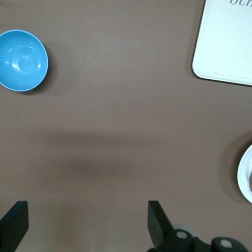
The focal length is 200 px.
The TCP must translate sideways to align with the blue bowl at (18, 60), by 193 mm to the left.
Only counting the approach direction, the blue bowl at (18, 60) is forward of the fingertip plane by 349 mm.
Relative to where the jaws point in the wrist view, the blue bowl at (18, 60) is 199 mm up.
